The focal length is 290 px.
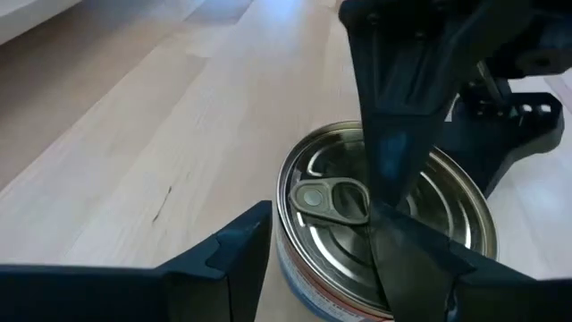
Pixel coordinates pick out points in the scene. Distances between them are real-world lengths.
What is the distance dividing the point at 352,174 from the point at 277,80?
10.0 centimetres

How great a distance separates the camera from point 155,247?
116 millimetres

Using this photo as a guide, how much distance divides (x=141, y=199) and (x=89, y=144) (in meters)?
0.05

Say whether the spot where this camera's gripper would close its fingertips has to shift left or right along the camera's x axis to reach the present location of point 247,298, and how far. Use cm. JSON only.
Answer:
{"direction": "left", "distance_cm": 2.1}

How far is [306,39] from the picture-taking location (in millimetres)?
237

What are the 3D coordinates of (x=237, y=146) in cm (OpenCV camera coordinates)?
(-2.8, -0.9, 15.7)

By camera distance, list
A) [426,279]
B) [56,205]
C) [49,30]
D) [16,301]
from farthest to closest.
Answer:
[49,30], [56,205], [426,279], [16,301]

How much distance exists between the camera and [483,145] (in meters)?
0.15

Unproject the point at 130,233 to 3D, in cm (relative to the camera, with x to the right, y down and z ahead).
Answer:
(-6.5, 2.8, 11.7)

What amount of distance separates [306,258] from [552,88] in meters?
0.27

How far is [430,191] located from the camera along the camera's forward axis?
121 millimetres

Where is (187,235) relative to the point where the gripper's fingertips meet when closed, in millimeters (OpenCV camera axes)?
(-52, 11, 11)

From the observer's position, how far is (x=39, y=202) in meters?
0.12

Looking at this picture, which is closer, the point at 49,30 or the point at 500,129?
the point at 500,129

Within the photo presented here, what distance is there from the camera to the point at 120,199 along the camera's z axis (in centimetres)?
12.5

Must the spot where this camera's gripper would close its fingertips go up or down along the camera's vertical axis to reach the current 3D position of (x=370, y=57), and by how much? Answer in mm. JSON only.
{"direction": "up", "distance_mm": 59}

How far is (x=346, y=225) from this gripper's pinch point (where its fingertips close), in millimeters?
14

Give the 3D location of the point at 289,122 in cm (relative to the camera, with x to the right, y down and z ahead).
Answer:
(0.0, -2.5, 17.5)

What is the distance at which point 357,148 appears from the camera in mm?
133

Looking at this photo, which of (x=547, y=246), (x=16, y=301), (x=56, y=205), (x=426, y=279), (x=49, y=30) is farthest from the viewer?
(x=49, y=30)

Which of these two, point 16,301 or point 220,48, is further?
point 220,48

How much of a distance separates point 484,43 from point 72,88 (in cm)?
20.5

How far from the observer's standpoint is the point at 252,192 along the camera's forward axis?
0.457 ft

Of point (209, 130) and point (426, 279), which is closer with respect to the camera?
point (426, 279)

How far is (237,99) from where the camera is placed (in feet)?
0.59

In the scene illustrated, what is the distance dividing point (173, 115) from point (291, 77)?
8.5 centimetres

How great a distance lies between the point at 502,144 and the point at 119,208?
18.8cm
